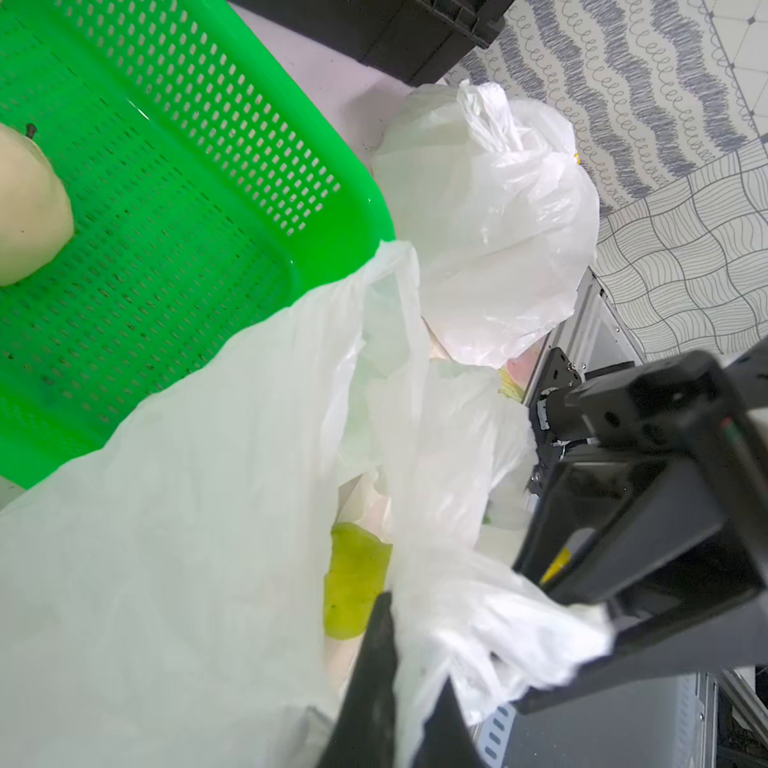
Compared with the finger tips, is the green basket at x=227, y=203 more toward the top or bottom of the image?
The green basket at x=227, y=203 is closer to the top edge than the finger tips.
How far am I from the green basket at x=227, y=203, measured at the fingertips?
About 33.4 centimetres from the green basket at x=227, y=203.
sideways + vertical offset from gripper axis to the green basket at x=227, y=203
You'd move 13.7 centimetres left and 4.6 centimetres up.
